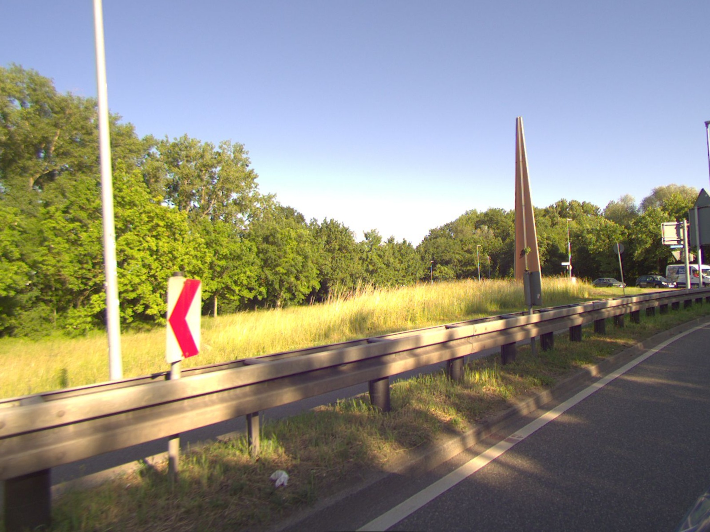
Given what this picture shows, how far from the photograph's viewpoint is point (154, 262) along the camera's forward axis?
39.6 m

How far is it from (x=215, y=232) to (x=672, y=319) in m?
49.2

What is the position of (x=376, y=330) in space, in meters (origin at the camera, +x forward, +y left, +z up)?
(10.74, -0.55, -1.51)

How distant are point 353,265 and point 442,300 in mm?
58129

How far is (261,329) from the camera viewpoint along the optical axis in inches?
467

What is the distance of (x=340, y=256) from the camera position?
73890 mm

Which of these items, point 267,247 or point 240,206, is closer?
point 267,247

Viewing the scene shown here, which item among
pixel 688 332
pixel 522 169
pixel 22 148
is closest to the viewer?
pixel 688 332

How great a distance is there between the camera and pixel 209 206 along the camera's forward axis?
7214 cm

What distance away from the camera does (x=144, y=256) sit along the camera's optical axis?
3804 cm

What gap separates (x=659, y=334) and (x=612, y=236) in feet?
238

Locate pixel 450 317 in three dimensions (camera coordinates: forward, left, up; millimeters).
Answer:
(14498, -3176, -1633)

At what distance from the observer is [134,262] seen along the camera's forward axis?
3713 cm

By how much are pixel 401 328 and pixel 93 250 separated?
3455 cm

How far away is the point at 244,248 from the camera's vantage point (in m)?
55.0

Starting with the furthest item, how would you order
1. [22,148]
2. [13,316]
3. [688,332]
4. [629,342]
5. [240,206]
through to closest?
[240,206] → [22,148] → [13,316] → [688,332] → [629,342]

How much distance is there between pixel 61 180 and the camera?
2113 inches

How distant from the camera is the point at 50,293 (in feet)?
142

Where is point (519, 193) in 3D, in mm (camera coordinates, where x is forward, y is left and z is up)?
(30310, -11556, 4852)

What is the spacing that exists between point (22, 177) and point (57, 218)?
2523cm

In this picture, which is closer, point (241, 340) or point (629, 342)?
point (629, 342)

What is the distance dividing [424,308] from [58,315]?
4192 cm

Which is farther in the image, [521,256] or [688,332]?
[521,256]
